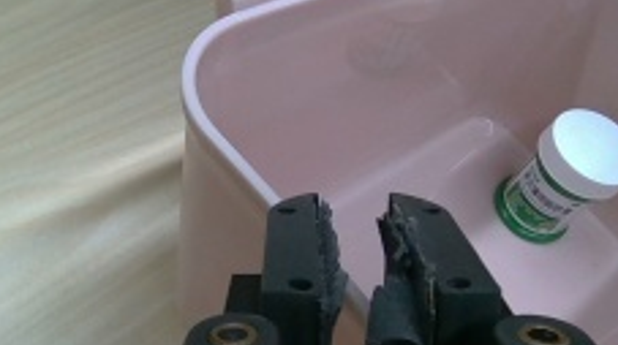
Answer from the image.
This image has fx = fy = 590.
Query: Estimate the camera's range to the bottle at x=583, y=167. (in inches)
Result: Around 9.5 inches
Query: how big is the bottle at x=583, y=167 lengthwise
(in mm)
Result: Around 66 millimeters
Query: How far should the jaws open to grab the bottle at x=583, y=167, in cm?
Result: Around 3.2 centimeters
